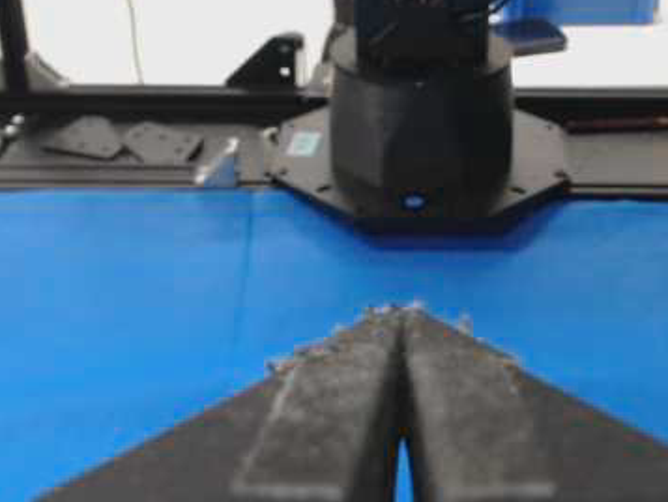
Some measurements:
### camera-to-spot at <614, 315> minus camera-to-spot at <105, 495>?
My estimate is 616 mm.

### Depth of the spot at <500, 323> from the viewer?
About 698 mm from the camera.

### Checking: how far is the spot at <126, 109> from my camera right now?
The camera is 966 mm from the spot at <126, 109>.

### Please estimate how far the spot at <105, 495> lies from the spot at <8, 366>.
It comes to 606 mm.

